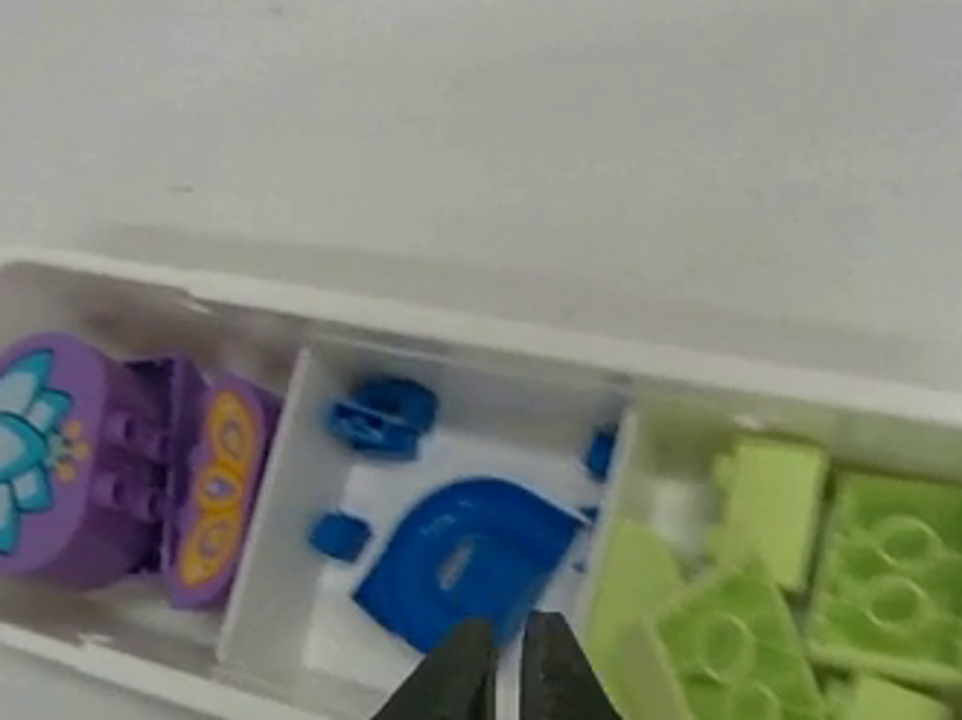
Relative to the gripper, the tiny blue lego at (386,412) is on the left.
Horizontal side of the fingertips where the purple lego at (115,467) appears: left
